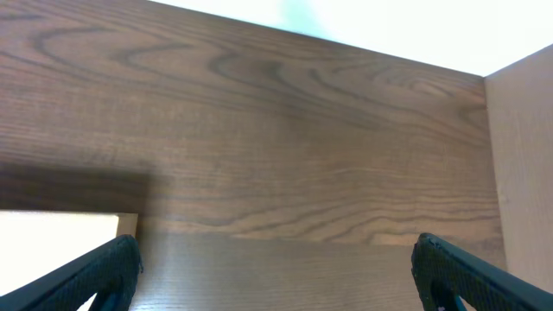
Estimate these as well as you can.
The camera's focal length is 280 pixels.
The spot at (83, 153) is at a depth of 0.373m.
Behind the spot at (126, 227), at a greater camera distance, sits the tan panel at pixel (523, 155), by 0.191m.
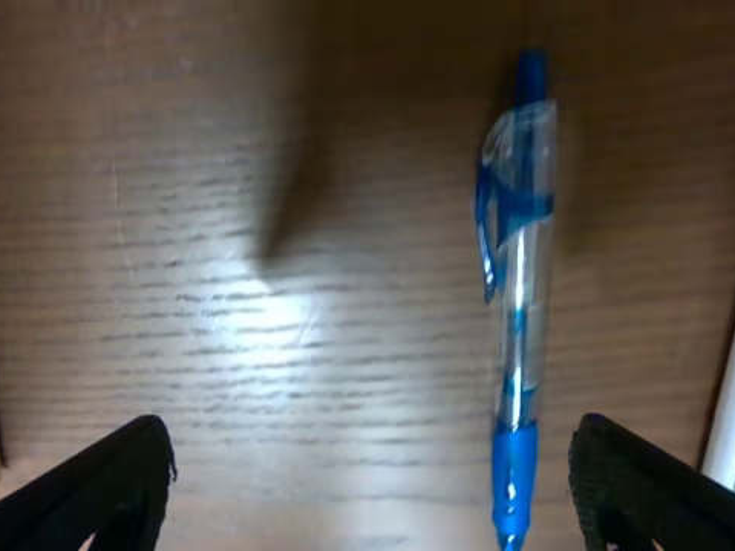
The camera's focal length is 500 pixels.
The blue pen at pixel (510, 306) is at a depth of 0.118m.
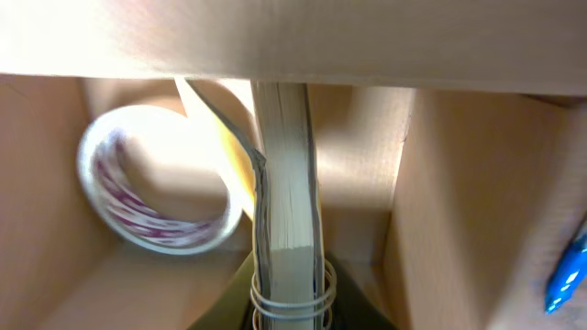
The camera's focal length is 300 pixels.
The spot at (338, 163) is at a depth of 0.176m.
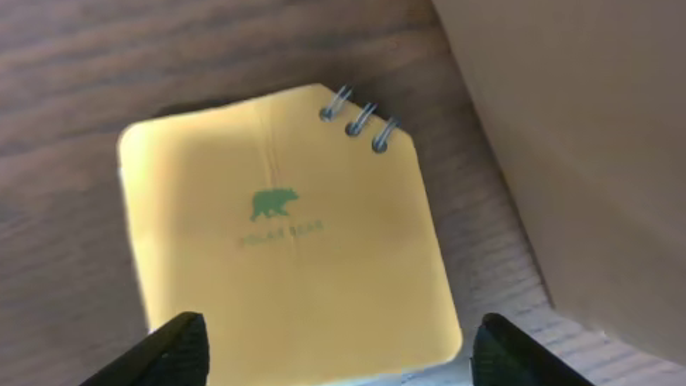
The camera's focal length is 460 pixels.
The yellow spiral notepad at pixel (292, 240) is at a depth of 0.123m.
